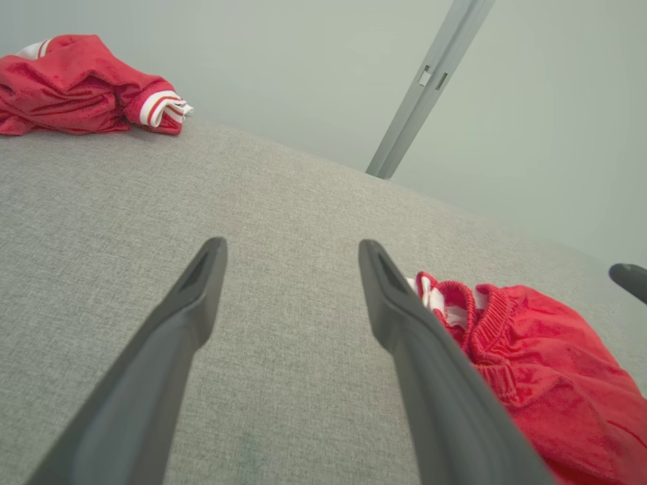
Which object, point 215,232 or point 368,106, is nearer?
point 215,232

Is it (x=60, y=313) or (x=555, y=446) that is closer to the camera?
(x=60, y=313)

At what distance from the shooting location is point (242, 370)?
181 mm

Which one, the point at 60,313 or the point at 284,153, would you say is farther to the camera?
the point at 284,153

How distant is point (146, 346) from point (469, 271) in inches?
13.18

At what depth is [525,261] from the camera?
1.409 feet

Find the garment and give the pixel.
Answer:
(558,377)

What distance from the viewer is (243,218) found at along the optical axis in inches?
10.63

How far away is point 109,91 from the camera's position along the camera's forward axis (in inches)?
10.24

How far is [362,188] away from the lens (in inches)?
16.45

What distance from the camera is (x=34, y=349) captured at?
0.472ft

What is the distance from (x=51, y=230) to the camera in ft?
0.62

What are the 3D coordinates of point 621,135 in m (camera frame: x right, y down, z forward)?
(0.677, -0.245, 0.797)

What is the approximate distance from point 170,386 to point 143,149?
0.960ft

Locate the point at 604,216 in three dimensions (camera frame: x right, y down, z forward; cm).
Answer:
(73.7, -6.9, 93.4)

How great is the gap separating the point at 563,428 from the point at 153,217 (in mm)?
290

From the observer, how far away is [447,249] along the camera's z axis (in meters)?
0.36

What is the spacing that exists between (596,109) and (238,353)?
931 mm
